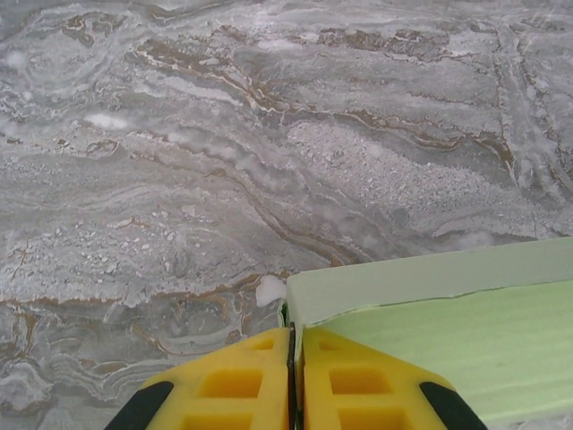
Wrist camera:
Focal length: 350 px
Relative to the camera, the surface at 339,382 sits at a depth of 7.0 centimetres.
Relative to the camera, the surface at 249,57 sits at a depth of 30.0 centimetres.
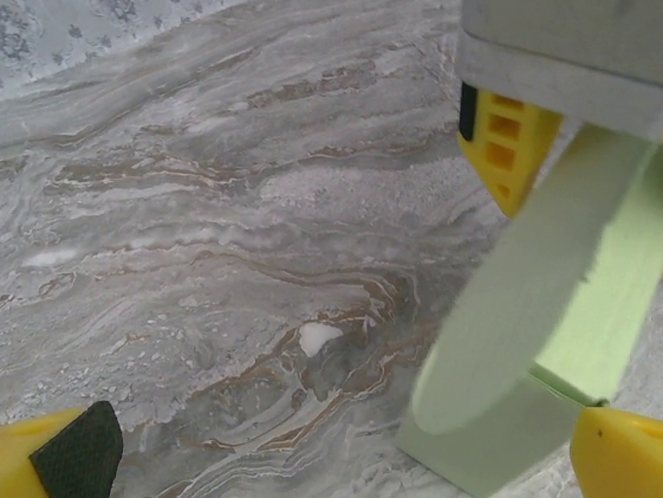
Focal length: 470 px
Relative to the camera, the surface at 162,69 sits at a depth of 44.6 centimetres.
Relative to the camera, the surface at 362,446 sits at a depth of 19.7 centimetres.
